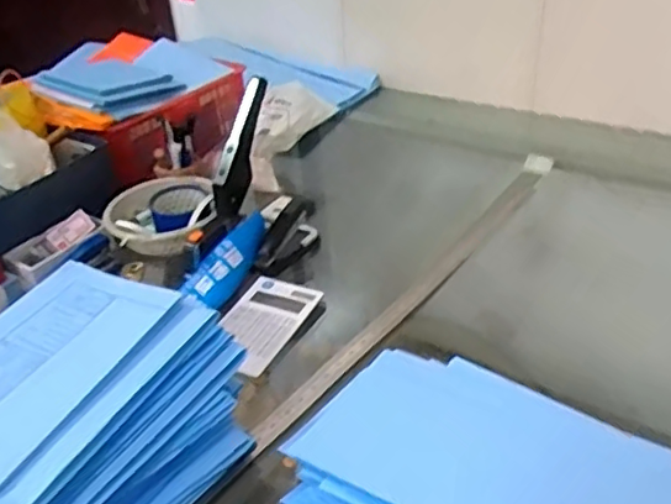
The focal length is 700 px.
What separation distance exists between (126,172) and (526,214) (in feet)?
3.095

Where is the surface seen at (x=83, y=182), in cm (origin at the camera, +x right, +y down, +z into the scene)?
(-44.3, -12.1, 124.7)

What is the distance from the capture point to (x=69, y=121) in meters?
1.251

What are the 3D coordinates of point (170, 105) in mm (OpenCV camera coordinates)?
(-294, -259, 1279)

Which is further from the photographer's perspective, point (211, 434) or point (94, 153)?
point (94, 153)

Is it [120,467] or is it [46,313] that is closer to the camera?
[120,467]

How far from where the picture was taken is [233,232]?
1063 millimetres

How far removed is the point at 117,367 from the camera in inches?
27.47

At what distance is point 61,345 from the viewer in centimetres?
73.9

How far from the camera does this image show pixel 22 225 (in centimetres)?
119.0

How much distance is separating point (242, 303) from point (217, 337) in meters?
0.254

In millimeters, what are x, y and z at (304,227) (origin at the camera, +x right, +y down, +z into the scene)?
(-51, -37, 1138)

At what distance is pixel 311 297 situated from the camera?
1.009 metres

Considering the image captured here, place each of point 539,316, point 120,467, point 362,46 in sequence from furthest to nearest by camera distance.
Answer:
1. point 539,316
2. point 362,46
3. point 120,467

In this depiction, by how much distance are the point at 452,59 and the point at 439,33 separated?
63mm

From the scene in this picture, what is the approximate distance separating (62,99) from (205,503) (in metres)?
0.818

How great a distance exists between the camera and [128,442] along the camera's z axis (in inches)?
26.26

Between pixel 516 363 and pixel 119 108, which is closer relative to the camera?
pixel 119 108

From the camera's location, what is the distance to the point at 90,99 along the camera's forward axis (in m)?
1.271

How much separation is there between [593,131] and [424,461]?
3.341 ft

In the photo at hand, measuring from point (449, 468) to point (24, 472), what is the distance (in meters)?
0.484

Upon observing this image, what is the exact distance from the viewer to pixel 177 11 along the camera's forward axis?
1.936 m

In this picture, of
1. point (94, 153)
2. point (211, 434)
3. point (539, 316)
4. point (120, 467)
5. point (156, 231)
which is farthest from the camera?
point (539, 316)
